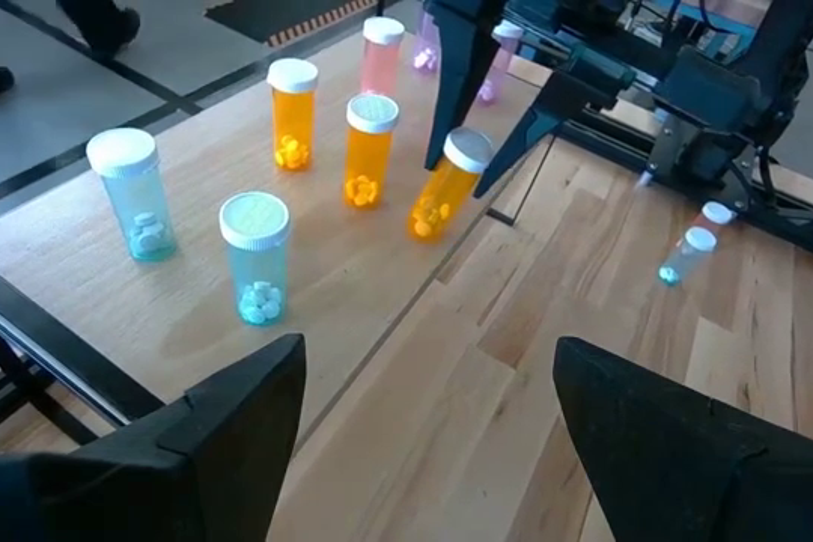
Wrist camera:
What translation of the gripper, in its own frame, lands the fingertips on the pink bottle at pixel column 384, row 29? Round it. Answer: It's 1 inch left, 4 inches up and 10 inches forward in the gripper's frame.
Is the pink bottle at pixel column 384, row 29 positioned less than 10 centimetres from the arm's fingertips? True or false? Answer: False
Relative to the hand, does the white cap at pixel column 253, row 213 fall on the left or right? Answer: It's left for the white cap at pixel column 253, row 213.
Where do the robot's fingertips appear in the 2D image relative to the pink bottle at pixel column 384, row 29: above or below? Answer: In the 2D image, the robot's fingertips are below the pink bottle at pixel column 384, row 29.
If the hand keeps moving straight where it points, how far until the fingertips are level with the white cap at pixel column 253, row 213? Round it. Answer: Around 4 inches to go.
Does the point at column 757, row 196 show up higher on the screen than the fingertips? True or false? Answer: True.
